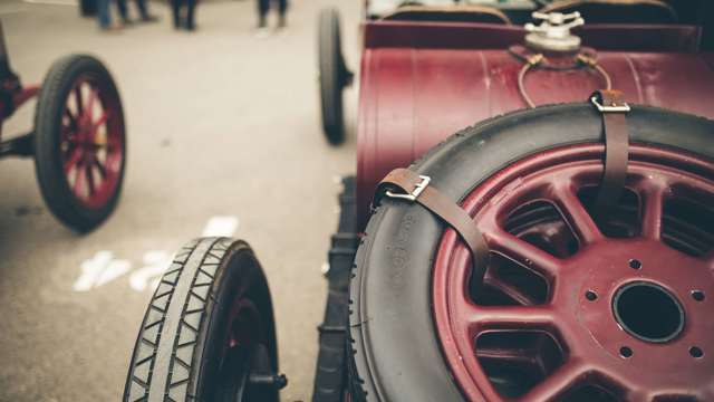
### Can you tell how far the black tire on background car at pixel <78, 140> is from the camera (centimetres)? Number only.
317.0

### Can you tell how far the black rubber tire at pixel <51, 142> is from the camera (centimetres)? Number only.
279.6

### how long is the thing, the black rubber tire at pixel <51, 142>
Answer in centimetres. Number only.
71.6

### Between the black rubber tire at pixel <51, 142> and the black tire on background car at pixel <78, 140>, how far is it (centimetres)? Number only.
37.8

